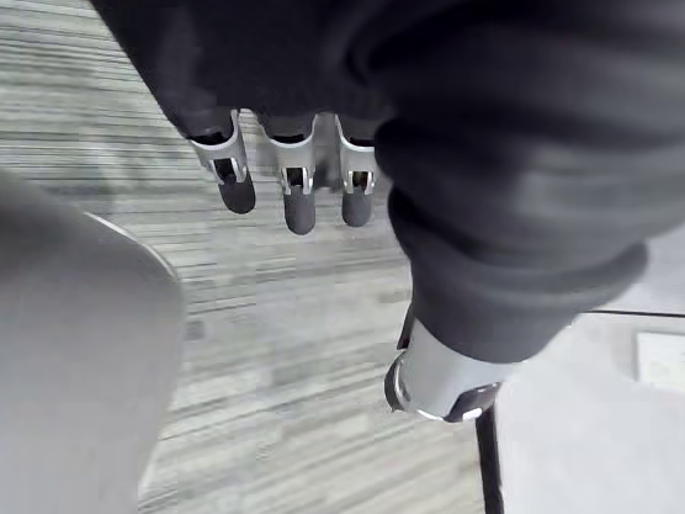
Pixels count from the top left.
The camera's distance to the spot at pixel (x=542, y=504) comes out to 78 cm.
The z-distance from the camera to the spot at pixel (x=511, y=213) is 6 cm.
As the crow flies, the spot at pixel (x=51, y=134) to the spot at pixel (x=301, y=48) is 51 cm.
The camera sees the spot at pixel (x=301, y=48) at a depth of 6 cm.
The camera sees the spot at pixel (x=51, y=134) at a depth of 44 cm.
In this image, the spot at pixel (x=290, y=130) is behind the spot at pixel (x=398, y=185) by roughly 6 cm.
